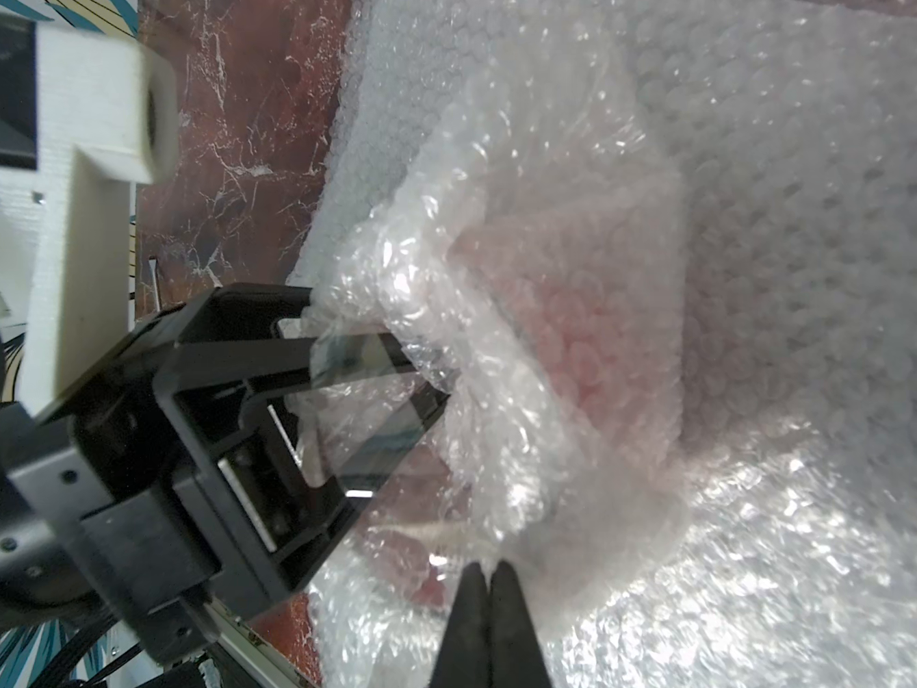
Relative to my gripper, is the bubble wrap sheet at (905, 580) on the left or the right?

right

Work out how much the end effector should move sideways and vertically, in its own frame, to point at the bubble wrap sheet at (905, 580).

right 115 mm, down 28 mm

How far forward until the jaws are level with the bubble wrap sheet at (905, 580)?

~22 mm

